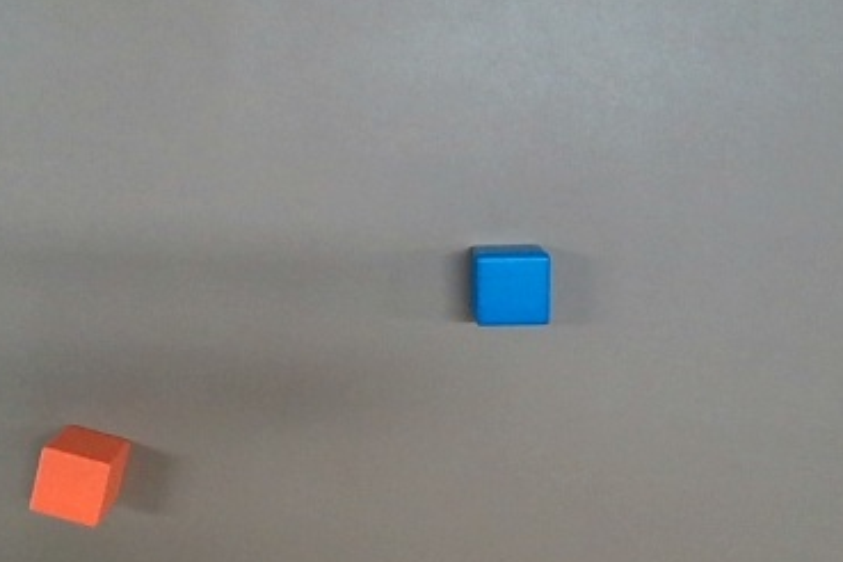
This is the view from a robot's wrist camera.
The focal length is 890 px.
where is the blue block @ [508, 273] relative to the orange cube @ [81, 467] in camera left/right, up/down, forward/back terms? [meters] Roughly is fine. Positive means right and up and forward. 0.30, 0.14, -0.02
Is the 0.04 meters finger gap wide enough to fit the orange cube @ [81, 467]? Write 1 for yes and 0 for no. 0
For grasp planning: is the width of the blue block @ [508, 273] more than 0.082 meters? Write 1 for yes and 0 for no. 0
